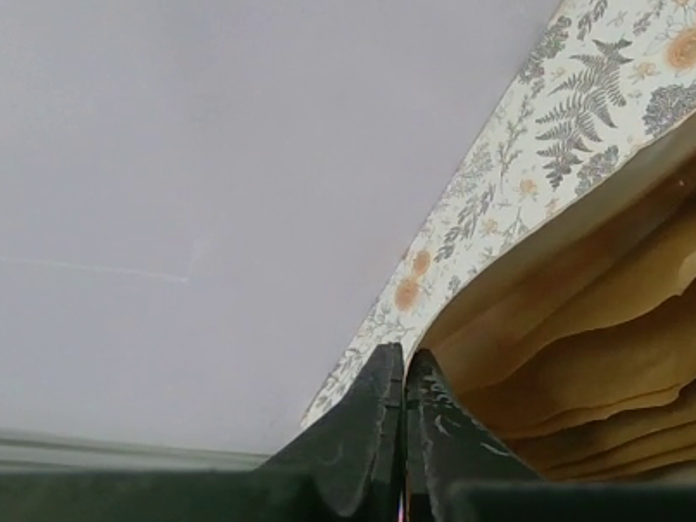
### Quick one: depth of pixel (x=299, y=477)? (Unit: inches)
approximately 1.4 in

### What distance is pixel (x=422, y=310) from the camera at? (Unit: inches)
approximately 29.6 in

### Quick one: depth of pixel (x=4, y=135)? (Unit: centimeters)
approximately 56.6 cm

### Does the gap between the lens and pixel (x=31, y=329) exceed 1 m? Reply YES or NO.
NO

